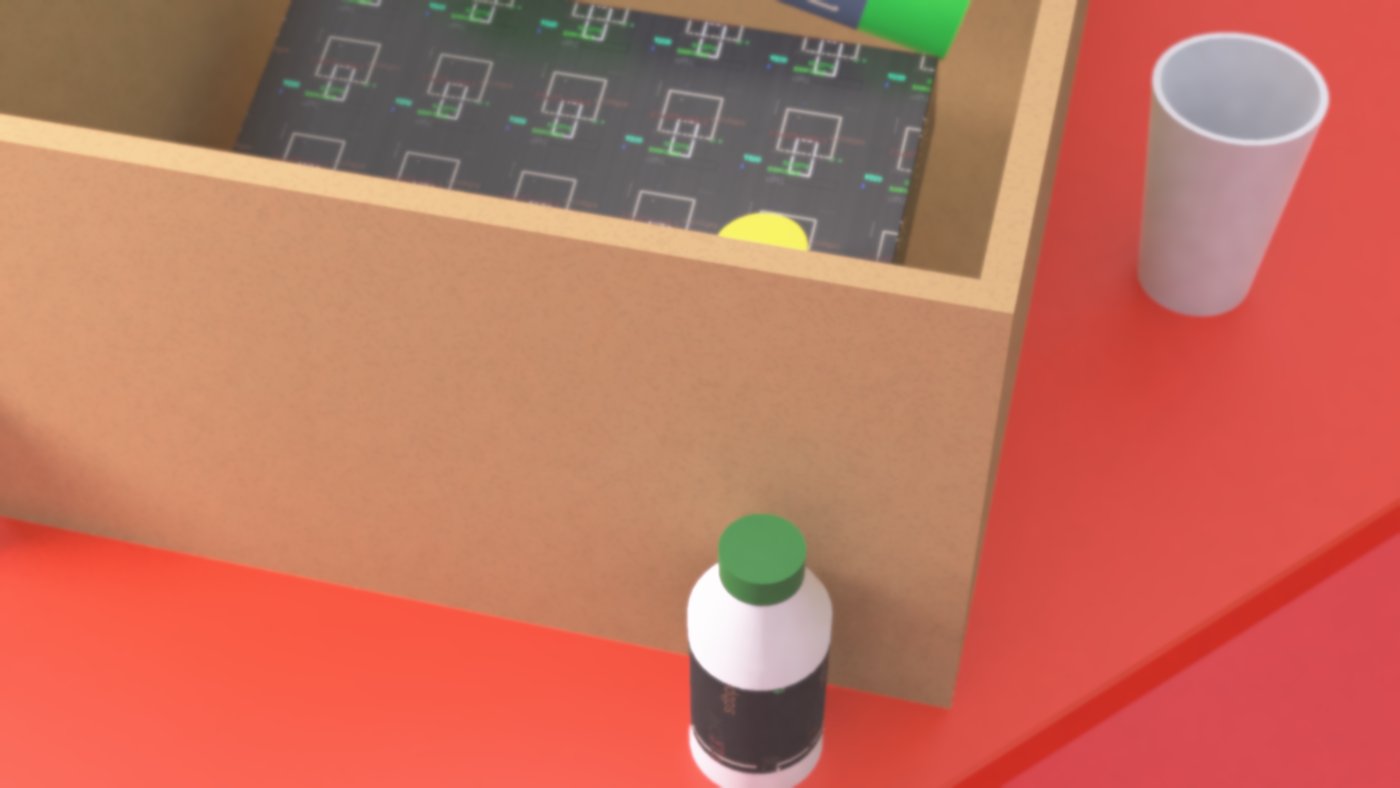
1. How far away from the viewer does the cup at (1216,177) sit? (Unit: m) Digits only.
0.861
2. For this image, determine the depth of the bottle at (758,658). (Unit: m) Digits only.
0.706
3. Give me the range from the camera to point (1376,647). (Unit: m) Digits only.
1.895
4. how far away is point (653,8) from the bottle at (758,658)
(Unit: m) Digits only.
0.476
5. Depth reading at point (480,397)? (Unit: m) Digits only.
0.724
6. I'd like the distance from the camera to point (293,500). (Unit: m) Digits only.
0.799
